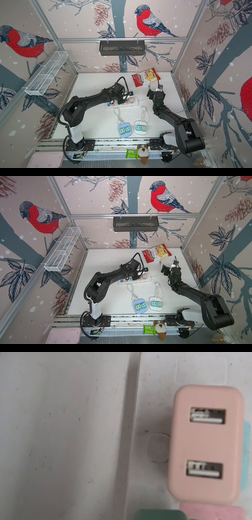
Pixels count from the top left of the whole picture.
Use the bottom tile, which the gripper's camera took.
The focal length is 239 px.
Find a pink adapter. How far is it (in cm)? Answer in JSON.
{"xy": [205, 441], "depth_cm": 8.6}
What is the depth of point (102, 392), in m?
0.18
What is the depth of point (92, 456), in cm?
18.0
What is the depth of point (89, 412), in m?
0.18
